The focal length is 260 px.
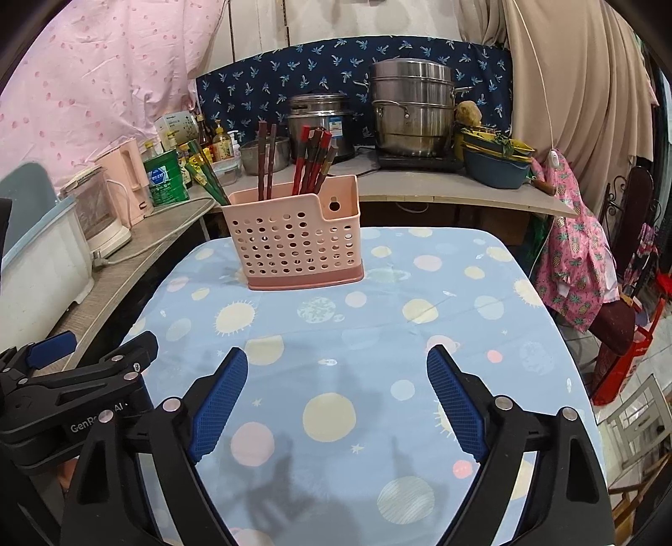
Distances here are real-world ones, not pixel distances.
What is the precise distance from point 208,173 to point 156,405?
0.308 metres

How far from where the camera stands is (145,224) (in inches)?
22.16

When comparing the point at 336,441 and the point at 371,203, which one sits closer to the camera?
the point at 336,441

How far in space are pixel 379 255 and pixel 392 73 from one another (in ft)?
1.898

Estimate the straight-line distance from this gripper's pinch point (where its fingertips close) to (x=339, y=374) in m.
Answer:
0.156

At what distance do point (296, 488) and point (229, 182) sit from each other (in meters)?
0.863

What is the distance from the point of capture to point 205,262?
19.06 inches

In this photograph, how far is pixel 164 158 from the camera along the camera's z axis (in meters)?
0.593

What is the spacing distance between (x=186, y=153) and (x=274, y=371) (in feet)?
3.280

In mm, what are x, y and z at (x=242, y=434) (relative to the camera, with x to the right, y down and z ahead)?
(-96, 155, 220)

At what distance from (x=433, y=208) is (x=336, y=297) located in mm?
477

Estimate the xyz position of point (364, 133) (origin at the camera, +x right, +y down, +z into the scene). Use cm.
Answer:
(12.2, -67.3, 103.6)

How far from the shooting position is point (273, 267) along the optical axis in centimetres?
37.7

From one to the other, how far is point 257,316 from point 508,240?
0.798 m

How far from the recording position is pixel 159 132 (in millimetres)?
784

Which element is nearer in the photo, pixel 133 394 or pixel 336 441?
pixel 133 394

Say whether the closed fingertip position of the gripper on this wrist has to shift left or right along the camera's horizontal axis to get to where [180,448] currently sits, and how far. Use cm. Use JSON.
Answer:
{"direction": "left", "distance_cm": 4.4}

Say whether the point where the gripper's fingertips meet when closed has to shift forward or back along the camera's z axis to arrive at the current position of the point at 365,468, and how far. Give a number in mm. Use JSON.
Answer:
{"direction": "forward", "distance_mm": 59}

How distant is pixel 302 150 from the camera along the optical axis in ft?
0.887

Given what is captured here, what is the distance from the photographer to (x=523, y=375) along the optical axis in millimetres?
230

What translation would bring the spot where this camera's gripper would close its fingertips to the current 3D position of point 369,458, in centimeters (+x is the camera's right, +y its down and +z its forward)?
(2.8, 12.3, 6.7)

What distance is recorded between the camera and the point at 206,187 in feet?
0.961

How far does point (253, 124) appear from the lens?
3.390ft

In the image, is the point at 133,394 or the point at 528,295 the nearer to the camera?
the point at 133,394

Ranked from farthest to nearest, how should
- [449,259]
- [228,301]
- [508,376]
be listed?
[449,259] > [228,301] > [508,376]

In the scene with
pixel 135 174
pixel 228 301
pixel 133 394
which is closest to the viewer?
pixel 133 394

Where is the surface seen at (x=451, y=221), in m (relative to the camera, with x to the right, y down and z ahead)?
(0.346, -0.185, 0.724)
